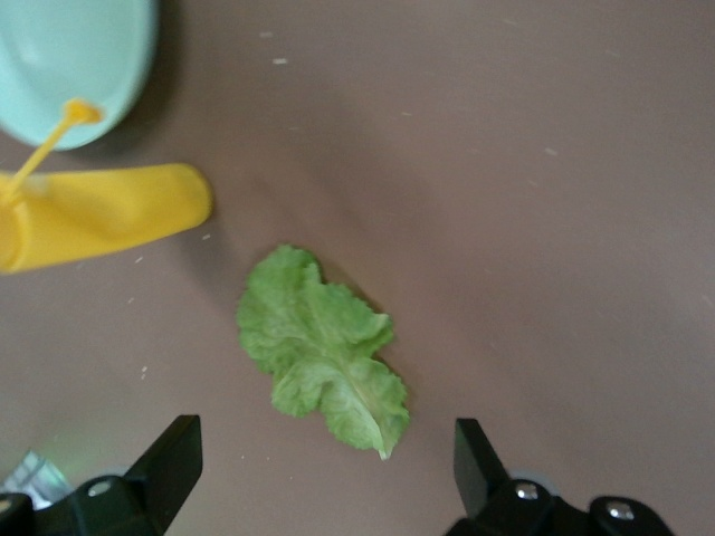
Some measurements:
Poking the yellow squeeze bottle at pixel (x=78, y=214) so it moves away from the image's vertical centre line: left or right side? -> Right.
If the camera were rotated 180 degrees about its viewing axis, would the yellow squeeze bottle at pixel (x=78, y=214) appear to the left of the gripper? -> No.
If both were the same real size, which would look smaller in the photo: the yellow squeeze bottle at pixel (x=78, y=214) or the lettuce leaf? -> The lettuce leaf.
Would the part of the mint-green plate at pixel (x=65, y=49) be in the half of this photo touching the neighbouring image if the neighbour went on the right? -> No.
